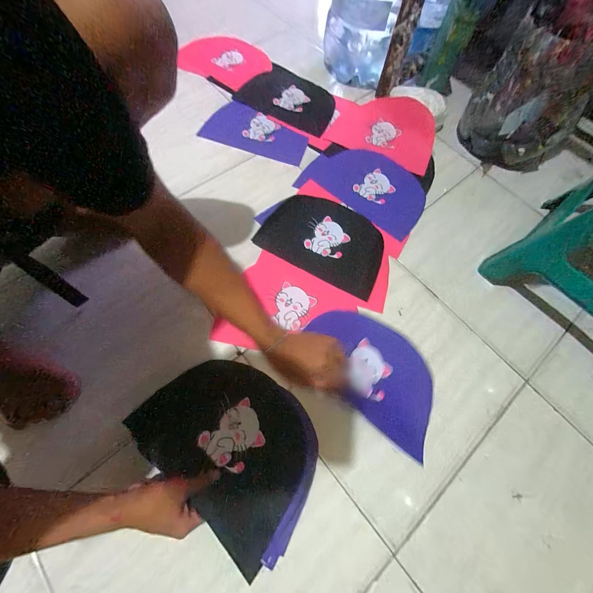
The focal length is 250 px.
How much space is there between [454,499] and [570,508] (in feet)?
0.65

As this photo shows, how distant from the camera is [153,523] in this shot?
0.33 meters

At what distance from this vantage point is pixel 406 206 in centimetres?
63.6

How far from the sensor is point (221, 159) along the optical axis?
0.68m

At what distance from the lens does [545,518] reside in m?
0.42

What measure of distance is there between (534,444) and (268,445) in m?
0.48

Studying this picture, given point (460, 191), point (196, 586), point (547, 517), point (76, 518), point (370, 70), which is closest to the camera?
point (76, 518)

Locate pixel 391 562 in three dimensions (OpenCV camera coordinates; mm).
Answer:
(146, 406, 388)

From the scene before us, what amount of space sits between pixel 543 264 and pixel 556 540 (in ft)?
1.54

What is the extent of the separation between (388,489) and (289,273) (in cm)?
42.7

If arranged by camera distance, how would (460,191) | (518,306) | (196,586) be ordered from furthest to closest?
(460,191)
(518,306)
(196,586)

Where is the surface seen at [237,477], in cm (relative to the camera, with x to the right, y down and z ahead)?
(-9.4, 29.1, 40.9)

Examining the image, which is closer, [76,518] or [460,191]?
[76,518]

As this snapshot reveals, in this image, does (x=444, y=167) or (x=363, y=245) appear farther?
(x=444, y=167)

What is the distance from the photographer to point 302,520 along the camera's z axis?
1.313ft

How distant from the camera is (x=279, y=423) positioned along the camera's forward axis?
45.0 cm

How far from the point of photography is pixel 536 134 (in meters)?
0.60

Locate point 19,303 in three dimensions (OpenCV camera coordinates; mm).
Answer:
(-447, 11, 410)

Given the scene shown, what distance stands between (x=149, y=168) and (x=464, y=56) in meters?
0.98

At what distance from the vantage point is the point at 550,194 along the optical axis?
2.257 ft

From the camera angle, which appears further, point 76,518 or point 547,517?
point 547,517

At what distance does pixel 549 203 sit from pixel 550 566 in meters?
0.74

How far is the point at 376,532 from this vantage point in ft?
1.31
